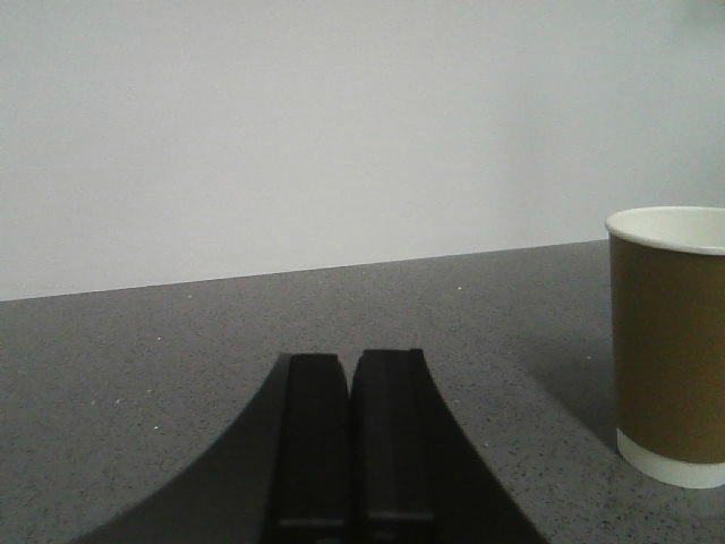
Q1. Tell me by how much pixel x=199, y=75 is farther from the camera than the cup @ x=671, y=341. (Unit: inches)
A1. about 13.7 in

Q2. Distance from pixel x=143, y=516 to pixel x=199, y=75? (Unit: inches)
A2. about 24.2 in

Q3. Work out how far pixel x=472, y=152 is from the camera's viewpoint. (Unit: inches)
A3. about 27.3 in

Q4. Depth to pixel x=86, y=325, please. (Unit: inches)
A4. about 21.9 in

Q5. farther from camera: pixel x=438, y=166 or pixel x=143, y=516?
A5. pixel x=438, y=166

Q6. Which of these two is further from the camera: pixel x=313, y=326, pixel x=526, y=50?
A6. pixel x=526, y=50

